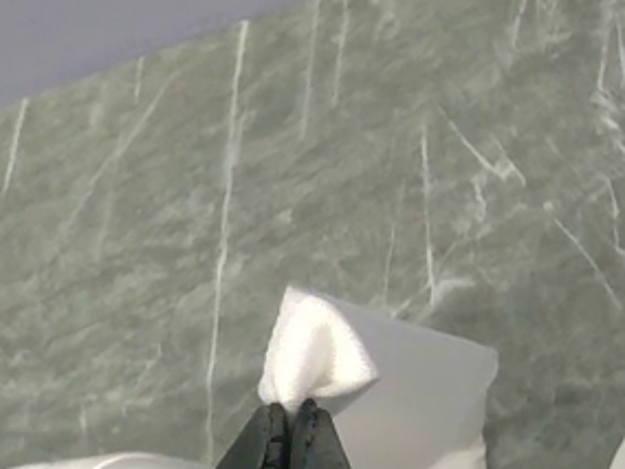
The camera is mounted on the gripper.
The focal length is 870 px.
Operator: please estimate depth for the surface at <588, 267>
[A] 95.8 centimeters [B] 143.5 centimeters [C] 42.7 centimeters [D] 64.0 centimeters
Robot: C
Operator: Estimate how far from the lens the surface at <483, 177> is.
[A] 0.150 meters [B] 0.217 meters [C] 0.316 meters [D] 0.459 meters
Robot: D
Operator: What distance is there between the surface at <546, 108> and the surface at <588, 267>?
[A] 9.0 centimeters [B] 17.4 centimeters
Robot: A
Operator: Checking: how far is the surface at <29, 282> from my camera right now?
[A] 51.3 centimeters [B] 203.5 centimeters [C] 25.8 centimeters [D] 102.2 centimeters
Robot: A
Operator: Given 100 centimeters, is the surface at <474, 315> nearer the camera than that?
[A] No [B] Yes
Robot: B
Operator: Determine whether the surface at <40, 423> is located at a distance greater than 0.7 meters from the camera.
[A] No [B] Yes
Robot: A
